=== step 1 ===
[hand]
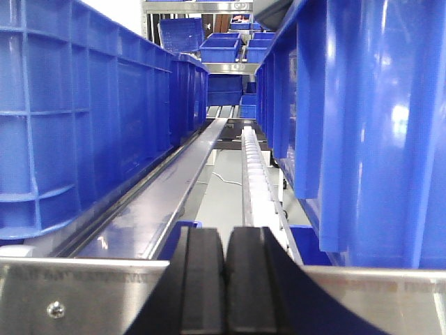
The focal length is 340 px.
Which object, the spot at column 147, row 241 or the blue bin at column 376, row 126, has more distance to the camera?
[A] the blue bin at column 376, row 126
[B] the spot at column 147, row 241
[B]

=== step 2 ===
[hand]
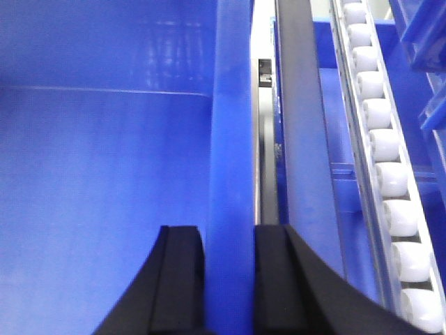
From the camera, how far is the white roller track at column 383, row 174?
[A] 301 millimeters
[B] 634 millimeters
[A]

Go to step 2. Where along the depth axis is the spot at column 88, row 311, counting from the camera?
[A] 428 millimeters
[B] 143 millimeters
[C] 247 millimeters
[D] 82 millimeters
[C]

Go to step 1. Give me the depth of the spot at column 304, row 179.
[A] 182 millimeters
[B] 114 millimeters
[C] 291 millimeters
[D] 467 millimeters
[C]

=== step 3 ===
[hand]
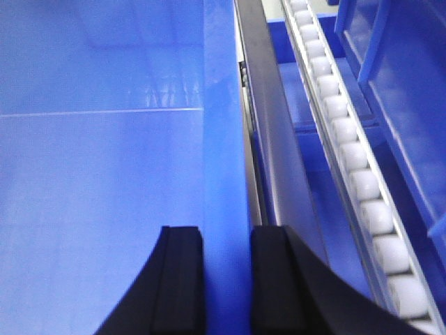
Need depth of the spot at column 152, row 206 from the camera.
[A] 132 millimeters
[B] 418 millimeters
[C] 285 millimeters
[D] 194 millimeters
[C]

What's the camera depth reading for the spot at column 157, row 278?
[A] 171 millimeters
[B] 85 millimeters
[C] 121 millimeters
[B]

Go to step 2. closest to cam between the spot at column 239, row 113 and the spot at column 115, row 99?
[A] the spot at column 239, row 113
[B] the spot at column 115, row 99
[A]

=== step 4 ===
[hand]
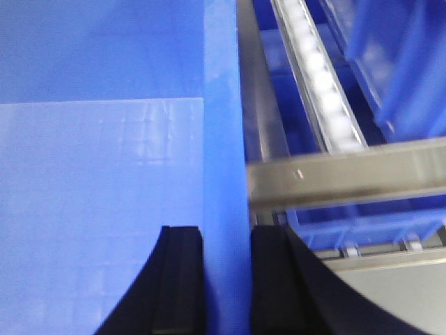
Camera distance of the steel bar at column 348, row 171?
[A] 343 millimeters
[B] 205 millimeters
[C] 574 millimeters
[A]

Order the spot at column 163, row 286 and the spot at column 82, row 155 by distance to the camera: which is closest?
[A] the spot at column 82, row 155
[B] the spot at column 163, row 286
[B]

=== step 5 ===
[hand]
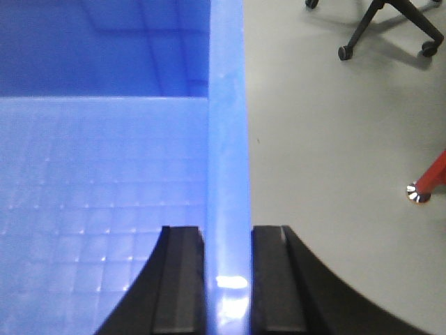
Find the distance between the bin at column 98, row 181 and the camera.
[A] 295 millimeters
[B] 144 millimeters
[A]

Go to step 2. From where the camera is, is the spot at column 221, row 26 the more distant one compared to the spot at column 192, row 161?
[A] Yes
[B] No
[B]

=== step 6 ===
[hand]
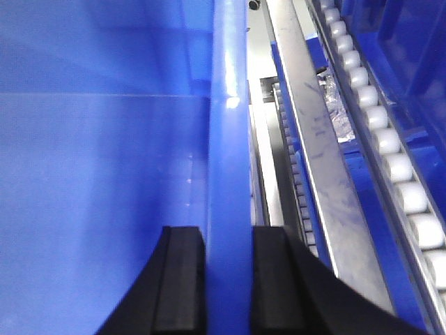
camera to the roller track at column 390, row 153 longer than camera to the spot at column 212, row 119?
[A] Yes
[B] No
[A]

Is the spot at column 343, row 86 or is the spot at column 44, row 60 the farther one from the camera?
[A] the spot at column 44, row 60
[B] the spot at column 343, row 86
[B]

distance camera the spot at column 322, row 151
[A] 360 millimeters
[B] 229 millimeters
[A]

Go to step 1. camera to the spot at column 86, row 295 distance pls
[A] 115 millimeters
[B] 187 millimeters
[B]

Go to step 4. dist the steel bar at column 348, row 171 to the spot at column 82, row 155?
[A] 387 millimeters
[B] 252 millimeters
[B]

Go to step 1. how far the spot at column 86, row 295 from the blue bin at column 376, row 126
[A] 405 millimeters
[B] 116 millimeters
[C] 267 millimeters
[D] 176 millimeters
[D]

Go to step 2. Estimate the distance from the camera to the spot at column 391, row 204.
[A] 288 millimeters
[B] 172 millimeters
[A]

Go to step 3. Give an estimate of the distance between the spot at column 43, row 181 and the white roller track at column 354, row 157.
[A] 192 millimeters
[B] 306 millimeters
[B]

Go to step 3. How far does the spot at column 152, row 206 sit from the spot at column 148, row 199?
7 millimeters

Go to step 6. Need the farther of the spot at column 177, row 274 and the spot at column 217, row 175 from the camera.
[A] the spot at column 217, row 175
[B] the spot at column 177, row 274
[A]

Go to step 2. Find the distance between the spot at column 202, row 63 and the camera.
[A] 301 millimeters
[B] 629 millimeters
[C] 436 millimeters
[A]

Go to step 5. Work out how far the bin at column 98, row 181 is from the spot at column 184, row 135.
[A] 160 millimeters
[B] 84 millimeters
[B]

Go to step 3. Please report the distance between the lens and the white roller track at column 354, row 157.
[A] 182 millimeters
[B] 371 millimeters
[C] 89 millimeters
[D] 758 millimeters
[B]

